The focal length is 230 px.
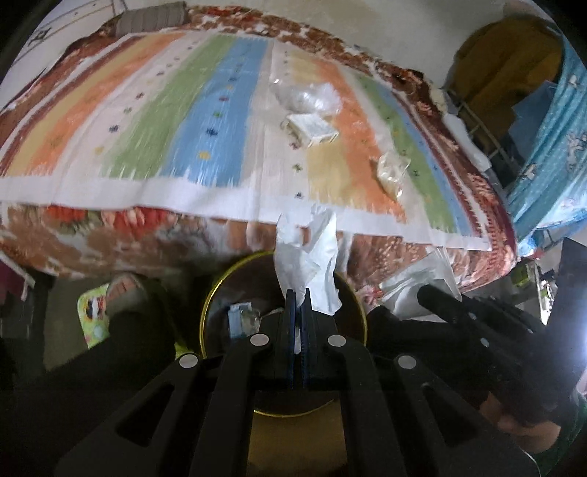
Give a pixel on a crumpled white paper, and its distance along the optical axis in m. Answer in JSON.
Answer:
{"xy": [310, 257], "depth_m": 0.146}

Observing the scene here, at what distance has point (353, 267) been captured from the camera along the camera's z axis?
378mm

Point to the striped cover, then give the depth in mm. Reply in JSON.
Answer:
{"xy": [147, 110], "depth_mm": 293}

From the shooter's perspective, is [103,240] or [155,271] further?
[155,271]

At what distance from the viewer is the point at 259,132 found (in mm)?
352

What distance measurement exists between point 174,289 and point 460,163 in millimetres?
1164

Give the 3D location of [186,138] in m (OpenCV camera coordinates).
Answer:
(-0.172, -0.161, 0.293)

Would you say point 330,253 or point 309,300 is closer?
point 309,300

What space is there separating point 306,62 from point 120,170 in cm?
72.4

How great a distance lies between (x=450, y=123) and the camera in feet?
2.865

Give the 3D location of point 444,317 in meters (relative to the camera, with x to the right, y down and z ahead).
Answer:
(0.105, 0.053, 0.129)

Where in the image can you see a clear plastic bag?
(307, 97)

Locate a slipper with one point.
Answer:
(95, 315)

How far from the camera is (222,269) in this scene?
34.1 cm

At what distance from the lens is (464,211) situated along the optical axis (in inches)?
20.38

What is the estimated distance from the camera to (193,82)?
0.371 m

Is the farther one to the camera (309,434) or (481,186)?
(481,186)

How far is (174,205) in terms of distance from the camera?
246 mm

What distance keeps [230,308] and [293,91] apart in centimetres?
48.4

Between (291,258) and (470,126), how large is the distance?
1.374 m

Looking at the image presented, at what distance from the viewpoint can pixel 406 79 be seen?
0.891m

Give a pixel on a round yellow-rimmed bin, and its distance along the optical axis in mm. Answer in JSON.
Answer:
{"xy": [209, 300], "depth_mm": 265}

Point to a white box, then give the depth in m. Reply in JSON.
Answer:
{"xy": [312, 129], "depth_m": 0.375}
